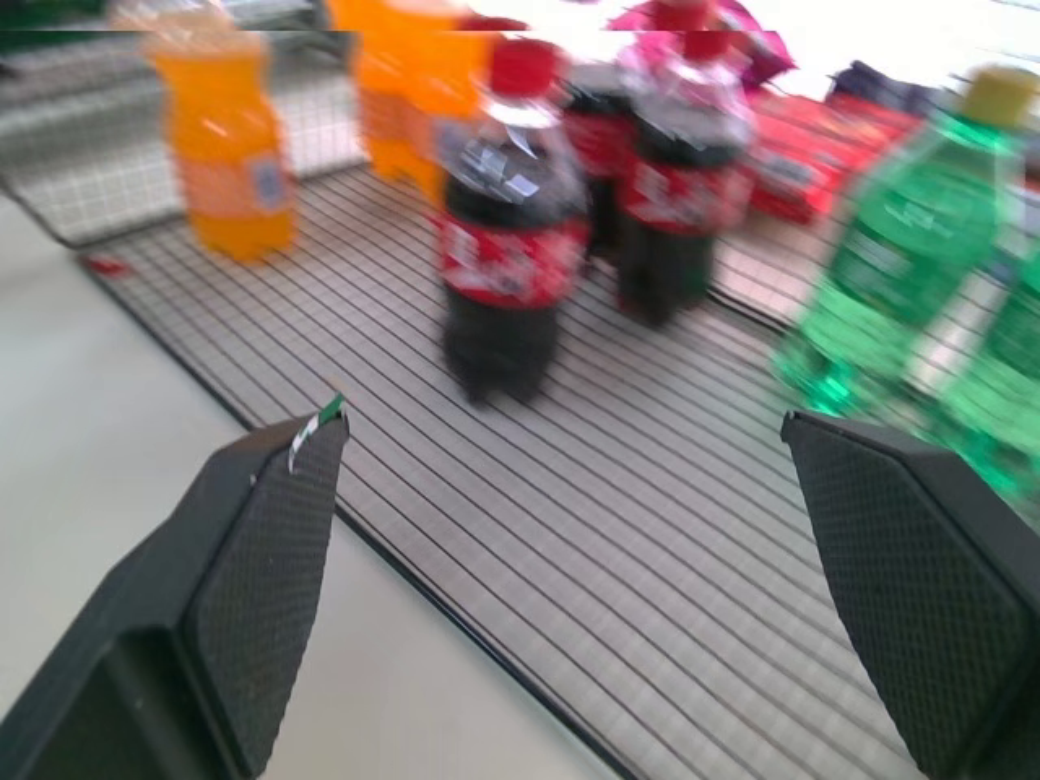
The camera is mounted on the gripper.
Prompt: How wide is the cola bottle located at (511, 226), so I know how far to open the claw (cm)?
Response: 6.2

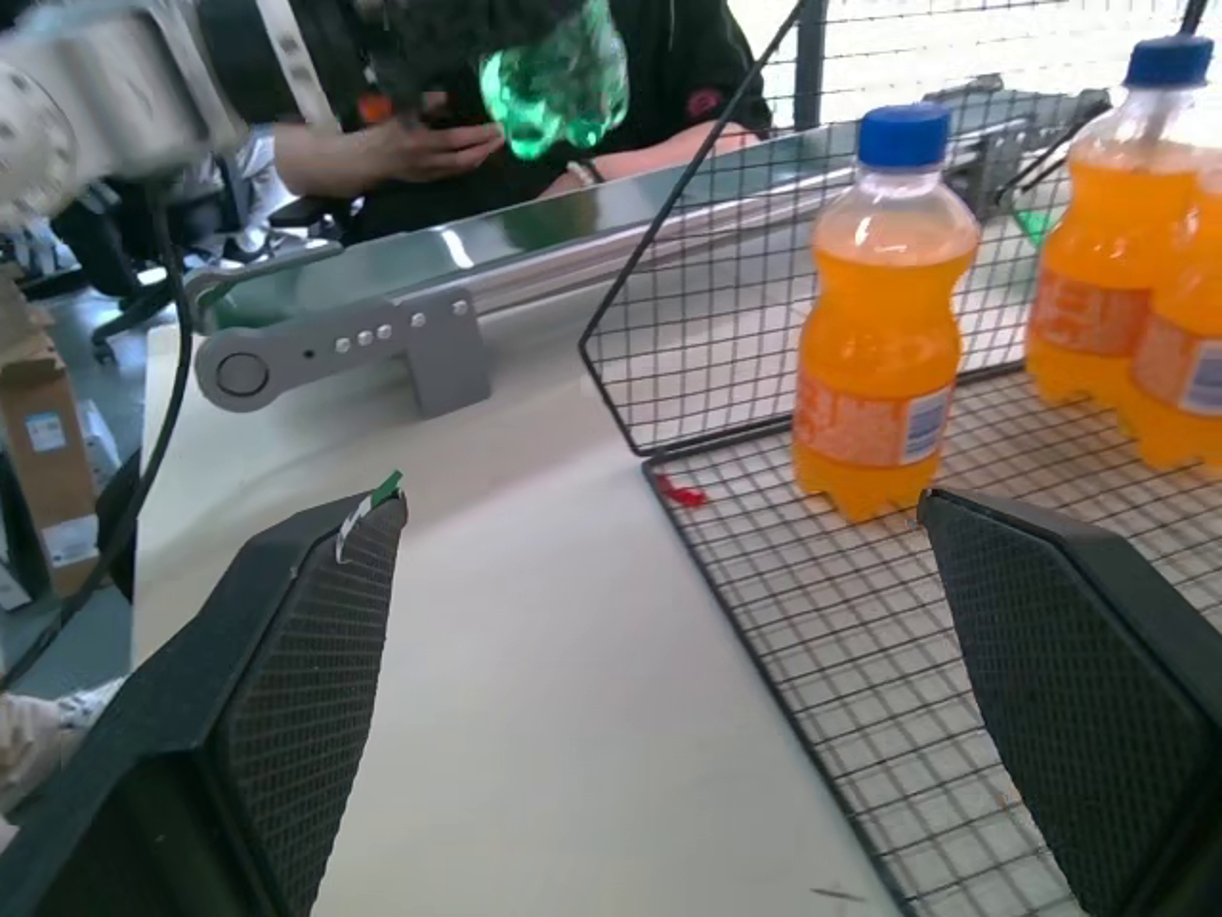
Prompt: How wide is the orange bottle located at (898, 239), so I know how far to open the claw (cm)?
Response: 5.0

